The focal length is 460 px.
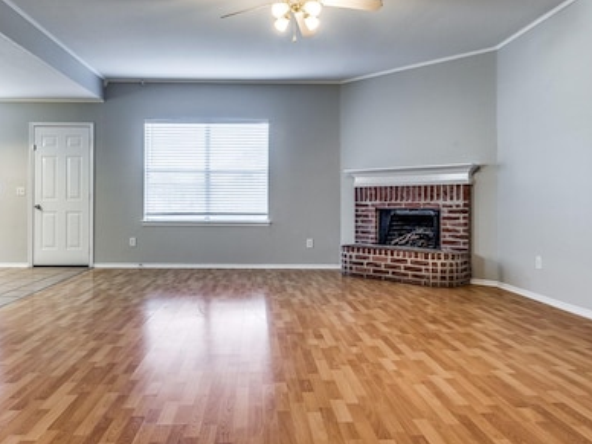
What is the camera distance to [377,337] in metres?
3.12

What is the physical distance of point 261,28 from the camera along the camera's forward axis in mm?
4263

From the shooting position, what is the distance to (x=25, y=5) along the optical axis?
3699 mm

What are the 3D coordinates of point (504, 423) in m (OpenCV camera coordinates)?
(0.84, 0.81, 1.94)

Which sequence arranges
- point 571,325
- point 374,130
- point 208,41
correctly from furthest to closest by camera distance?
1. point 374,130
2. point 208,41
3. point 571,325

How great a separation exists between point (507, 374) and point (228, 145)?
4.70 meters

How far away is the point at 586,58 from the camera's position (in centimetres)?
384

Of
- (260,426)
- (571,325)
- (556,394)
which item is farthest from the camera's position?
(571,325)

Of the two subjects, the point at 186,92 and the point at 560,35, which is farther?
the point at 186,92

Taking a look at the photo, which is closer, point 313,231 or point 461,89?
point 461,89

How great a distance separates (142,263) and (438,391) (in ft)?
16.1

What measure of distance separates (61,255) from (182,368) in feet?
15.0

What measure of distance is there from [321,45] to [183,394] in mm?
3834

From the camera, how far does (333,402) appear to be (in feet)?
6.89

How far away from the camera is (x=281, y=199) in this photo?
635cm

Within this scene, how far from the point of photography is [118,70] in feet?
18.6

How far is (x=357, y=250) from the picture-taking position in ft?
19.1

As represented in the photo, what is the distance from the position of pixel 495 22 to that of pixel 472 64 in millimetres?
898

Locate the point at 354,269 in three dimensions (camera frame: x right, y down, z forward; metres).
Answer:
(0.72, 0.59, 5.83)

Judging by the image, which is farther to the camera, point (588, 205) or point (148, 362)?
point (588, 205)

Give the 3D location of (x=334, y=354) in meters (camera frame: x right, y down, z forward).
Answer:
(0.22, 0.78, 2.75)

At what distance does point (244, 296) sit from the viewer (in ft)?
14.6

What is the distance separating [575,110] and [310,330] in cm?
289
